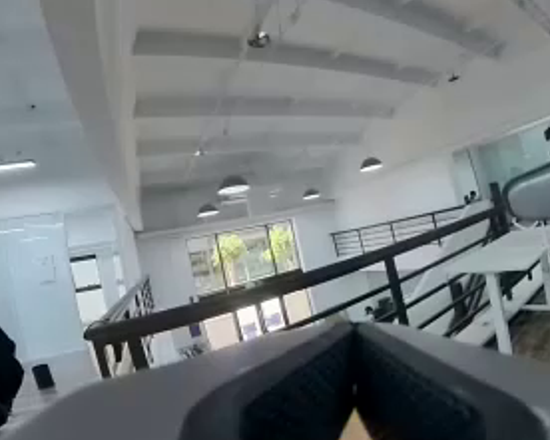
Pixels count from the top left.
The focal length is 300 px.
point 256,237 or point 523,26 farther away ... point 256,237
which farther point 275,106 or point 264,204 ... point 264,204
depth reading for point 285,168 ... 6.98 m
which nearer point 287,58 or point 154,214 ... point 287,58
